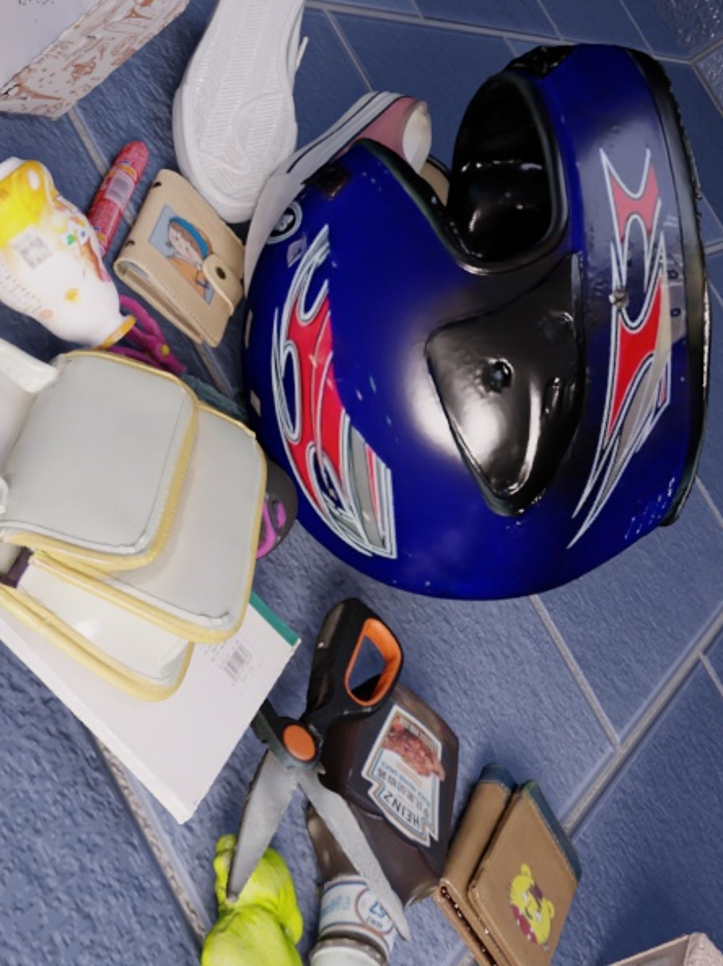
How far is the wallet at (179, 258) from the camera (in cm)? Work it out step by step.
Endpoints: (162, 169), (214, 347)
Real size ≈ 11.6 cm
Size in the image = √((214 - 162)² + (347 - 169)²) = 185 px
Focal length ≈ 1490 px
Distance from the camera = focal length · real size / size in the image = 1490 · 11.6 / 185 = 93.4 cm
